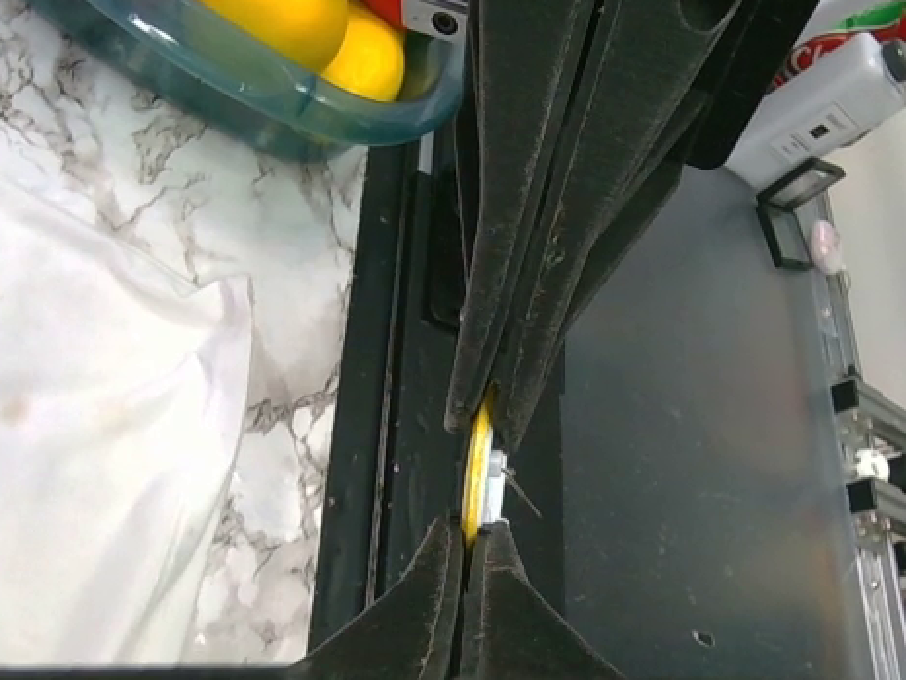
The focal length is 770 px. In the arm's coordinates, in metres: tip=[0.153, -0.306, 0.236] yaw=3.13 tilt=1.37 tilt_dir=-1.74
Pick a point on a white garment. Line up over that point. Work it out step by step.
White garment: pixel (61, 396)
Spot straight below the gripper: (148, 670)
Offset right in the image ≈ -0.055 m
Offset up in the image ≈ 0.104 m
Image right, in the arm's axes = (cos(yaw), sin(yaw)) = (cos(3.13), sin(3.13)) = (-1.000, 0.012)
Image up, in the arm's axes = (-sin(yaw), cos(yaw)) = (-0.012, -1.000)
Move = offset right * image right + offset up * image up = -0.055 * (-1.000, 0.012) + 0.104 * (-0.012, -1.000) = (0.054, -0.105) m
Target = tip + move = (0.153, -0.306) + (0.054, -0.105) = (0.207, -0.411) m
Length of the move = sqrt(0.054^2 + (-0.105)^2) = 0.118 m
Lined up before moving (within 0.02 m)? 0.118 >= 0.02, so no
